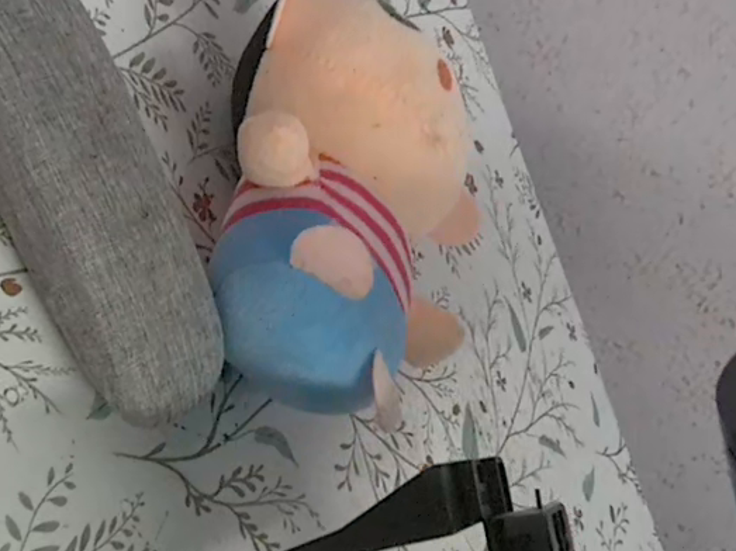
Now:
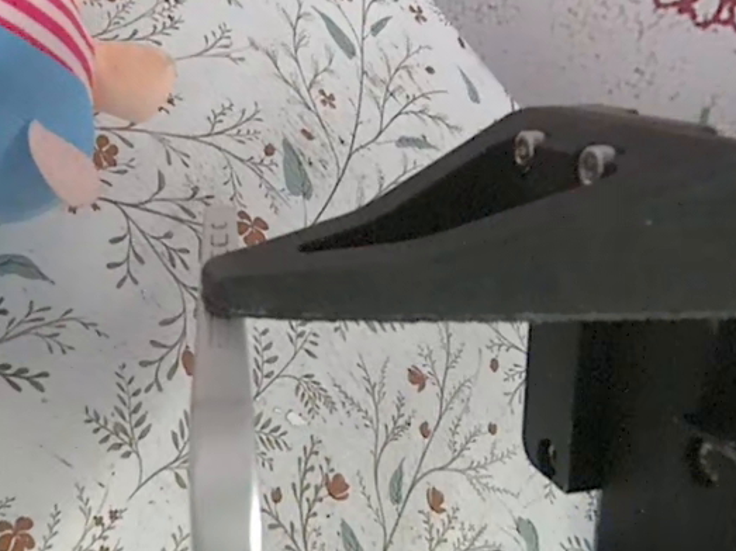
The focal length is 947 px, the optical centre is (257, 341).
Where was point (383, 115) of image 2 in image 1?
[534, 411]
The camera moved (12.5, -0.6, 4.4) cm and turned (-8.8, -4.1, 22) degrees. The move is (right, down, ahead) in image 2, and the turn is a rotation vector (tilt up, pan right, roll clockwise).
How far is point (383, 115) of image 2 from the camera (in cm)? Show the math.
Match in image 1: (534, 411)
Lens distortion: small, but non-square pixels can throw off triangulation
Depth ≈ 50.2 cm
